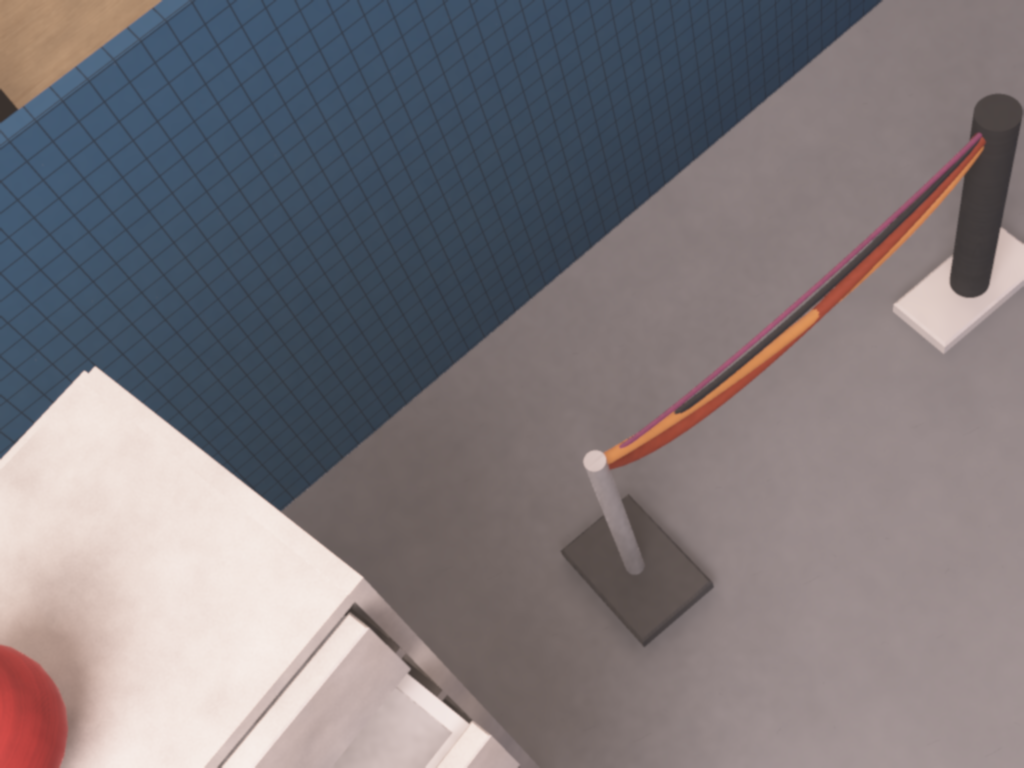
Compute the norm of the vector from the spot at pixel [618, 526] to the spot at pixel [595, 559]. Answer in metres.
0.103 m
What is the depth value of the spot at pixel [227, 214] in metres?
1.185 m
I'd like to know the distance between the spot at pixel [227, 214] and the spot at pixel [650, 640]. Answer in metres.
0.523 m
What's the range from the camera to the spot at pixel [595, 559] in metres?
1.002 m
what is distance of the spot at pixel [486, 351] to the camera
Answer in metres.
1.118 m
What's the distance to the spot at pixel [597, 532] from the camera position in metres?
1.011 m
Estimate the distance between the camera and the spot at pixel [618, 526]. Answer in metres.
0.905 m
